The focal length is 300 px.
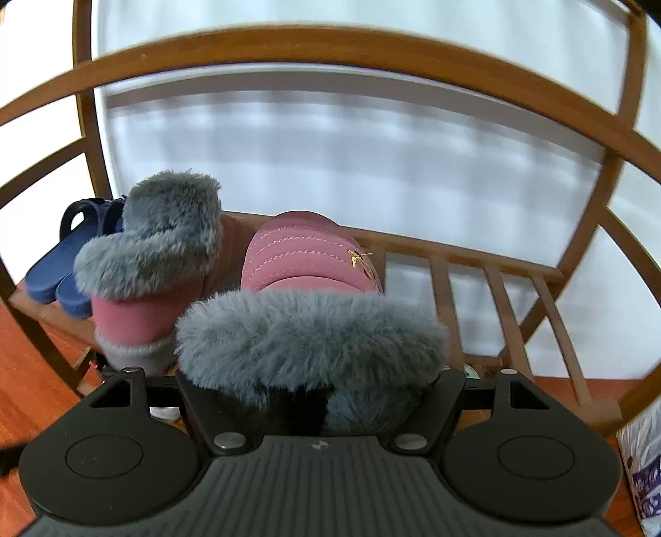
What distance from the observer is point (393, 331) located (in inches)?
3.25

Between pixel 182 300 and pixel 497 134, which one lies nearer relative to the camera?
pixel 182 300

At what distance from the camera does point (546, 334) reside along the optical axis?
1.335ft

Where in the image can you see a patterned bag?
(645, 467)

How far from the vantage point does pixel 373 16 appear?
201mm

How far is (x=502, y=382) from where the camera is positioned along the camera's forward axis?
0.077 metres

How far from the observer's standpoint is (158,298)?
168 mm

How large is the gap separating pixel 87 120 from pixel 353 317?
44.2cm

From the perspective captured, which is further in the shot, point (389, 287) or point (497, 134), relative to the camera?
point (389, 287)

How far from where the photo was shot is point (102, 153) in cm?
33.5

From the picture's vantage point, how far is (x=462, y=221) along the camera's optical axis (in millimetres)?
328

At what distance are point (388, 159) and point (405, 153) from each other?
2.0 cm

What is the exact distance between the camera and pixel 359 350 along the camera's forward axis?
0.080 m

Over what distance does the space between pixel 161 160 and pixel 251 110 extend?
0.494 feet

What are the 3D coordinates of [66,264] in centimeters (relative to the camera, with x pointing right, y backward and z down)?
(-26.7, -24.2, -1.3)

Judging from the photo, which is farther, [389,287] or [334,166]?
[389,287]

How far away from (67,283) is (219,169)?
222mm

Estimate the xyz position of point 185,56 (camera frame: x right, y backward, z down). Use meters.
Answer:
(-0.037, -0.063, -0.061)
